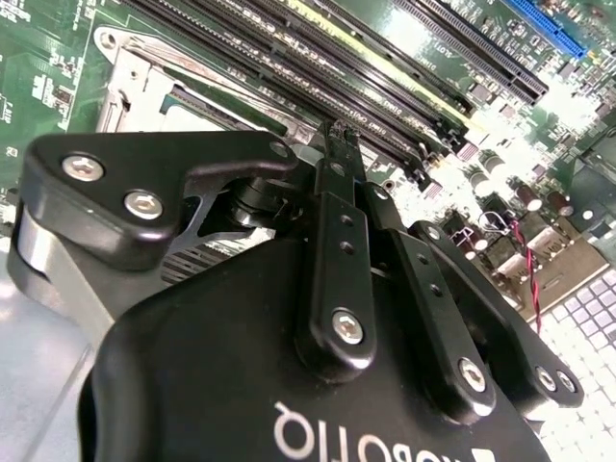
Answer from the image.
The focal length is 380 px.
I'm trying to figure out how much farther back pixel [390, 117] is than pixel [297, 224]. Any idea? Use inches. Answer in JSON.
=> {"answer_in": 1.6}
